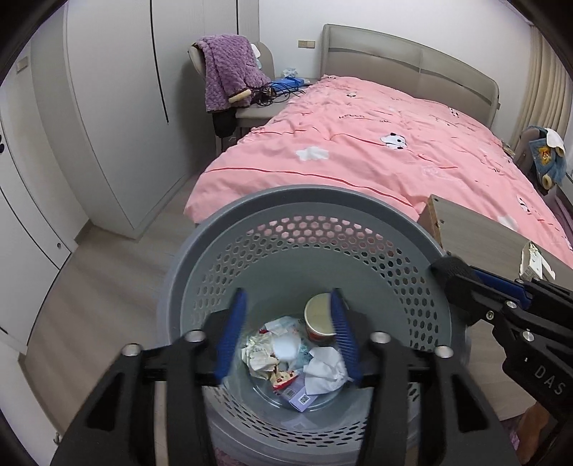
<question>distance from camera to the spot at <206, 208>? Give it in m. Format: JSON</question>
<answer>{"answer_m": 0.490}</answer>
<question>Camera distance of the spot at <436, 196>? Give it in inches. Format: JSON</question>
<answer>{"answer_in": 11.1}</answer>
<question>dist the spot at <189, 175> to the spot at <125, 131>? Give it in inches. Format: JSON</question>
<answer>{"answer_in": 25.2}</answer>
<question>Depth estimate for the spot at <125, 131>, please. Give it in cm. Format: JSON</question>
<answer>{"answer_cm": 74.3}</answer>
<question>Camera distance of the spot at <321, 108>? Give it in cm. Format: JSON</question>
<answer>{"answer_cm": 80.2}</answer>
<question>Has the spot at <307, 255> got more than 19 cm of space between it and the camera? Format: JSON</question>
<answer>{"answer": true}</answer>
